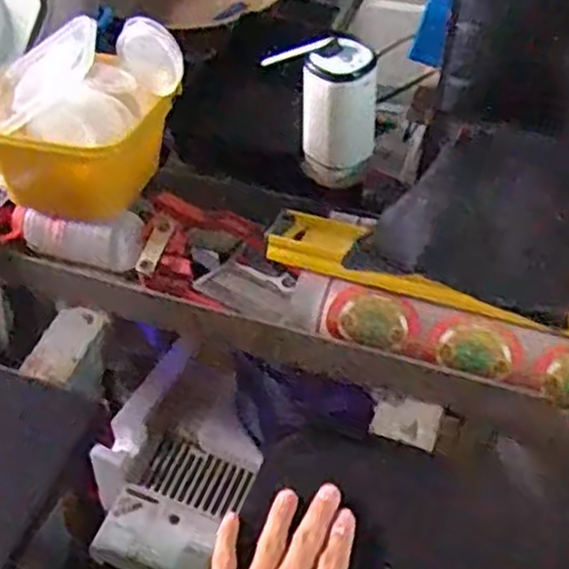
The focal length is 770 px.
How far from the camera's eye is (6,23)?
941mm

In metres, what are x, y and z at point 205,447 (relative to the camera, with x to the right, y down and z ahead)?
(-0.117, 0.241, 1.129)

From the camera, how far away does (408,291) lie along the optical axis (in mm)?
621

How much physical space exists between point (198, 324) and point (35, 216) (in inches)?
16.82

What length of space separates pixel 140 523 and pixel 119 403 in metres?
0.18

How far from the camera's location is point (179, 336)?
1.16 m

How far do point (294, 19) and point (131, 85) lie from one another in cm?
44.3

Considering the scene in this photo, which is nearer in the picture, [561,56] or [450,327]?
[450,327]

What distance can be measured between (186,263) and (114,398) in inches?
18.47

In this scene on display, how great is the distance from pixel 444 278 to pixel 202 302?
0.24 m

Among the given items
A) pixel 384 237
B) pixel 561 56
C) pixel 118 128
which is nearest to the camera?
pixel 384 237

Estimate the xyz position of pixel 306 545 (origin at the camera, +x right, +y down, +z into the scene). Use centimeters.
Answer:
(1.5, 18.0, 53.1)

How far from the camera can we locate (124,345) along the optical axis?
3.690 ft

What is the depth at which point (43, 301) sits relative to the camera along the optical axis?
80.3cm

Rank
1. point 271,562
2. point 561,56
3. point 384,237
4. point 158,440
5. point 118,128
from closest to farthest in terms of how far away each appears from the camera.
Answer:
1. point 271,562
2. point 384,237
3. point 118,128
4. point 561,56
5. point 158,440

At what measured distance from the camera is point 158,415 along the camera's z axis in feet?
3.75

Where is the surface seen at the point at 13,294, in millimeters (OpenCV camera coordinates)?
(-285, 10, 792)

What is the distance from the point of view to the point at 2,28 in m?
0.94

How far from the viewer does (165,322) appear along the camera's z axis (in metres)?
1.14

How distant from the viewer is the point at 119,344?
3.670 ft

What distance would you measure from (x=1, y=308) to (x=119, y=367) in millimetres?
355

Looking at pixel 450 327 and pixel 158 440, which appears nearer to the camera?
pixel 450 327

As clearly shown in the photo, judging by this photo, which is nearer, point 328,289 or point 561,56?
point 328,289
